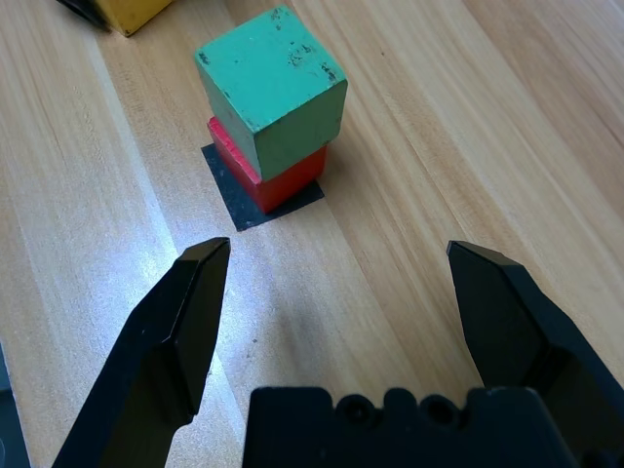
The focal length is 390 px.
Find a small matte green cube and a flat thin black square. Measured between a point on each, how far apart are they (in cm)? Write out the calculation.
Small matte green cube: at (271, 88), depth ≈ 13.4 cm
Flat thin black square: at (241, 208), depth ≈ 20.4 cm
Offset in the image plane ≈ 4.4 cm
Depth offset = 20.4 - 13.4 = 7.0 cm
Total distance = √(offset in the image plane² + depth offset²) = √(4.4² + 7.0²) = 8.3 cm
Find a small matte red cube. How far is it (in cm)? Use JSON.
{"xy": [284, 176], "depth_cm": 17.7}
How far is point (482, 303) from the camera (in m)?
0.107
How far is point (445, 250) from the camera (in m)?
0.200
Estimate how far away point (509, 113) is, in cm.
22.4
